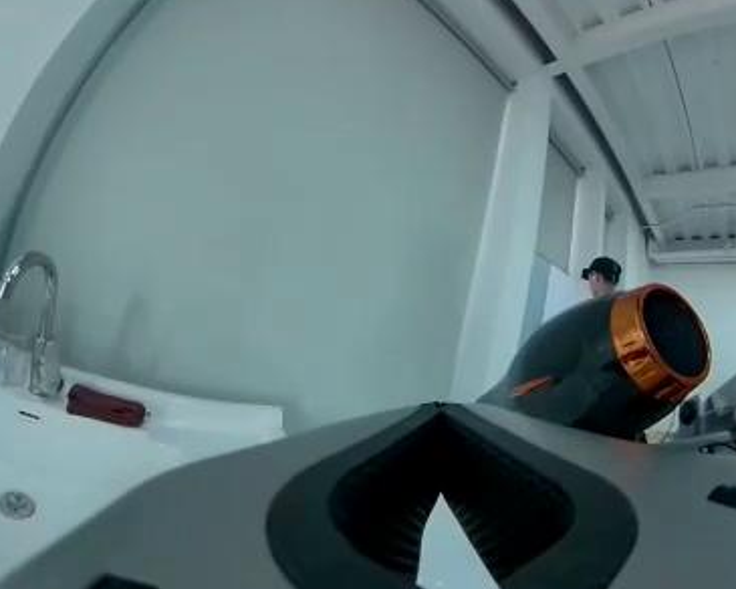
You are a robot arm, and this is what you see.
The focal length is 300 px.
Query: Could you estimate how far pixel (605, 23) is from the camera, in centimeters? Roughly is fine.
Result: roughly 100 centimeters
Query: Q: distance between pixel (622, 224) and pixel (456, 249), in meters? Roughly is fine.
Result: roughly 2.45 meters
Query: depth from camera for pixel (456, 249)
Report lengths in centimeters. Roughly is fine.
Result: roughly 132 centimeters
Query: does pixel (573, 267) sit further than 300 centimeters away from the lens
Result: no
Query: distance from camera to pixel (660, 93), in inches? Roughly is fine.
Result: roughly 49 inches
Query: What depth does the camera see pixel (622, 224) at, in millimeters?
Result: roughly 2369 millimeters
